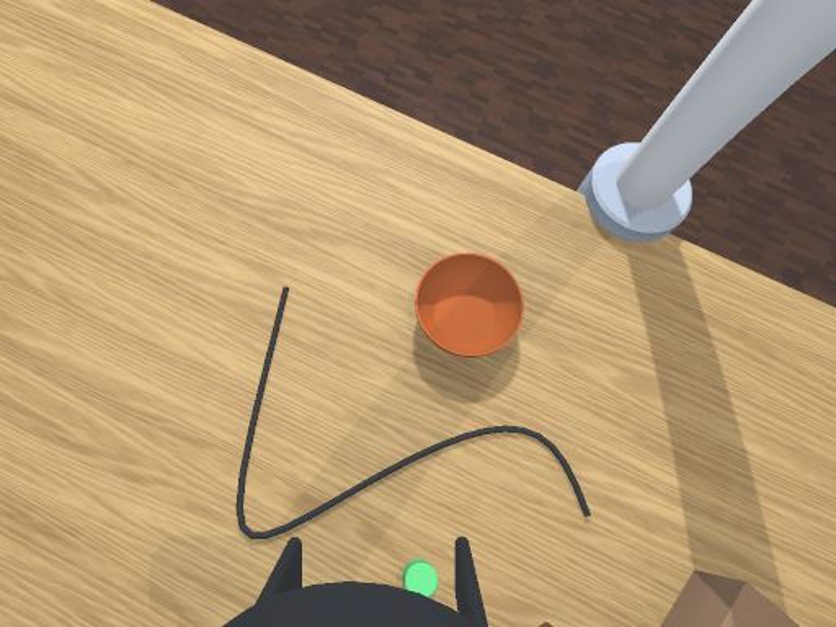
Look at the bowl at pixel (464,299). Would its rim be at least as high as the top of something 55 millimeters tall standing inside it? No
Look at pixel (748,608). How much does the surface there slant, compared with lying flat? 0 degrees
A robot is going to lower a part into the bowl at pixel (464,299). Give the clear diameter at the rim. 80 millimeters
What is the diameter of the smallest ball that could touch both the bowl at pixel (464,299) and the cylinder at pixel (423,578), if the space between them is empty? 143 millimeters
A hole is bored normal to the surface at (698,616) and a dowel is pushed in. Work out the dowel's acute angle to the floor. 0 degrees
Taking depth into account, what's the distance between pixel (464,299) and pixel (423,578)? 207 millimeters
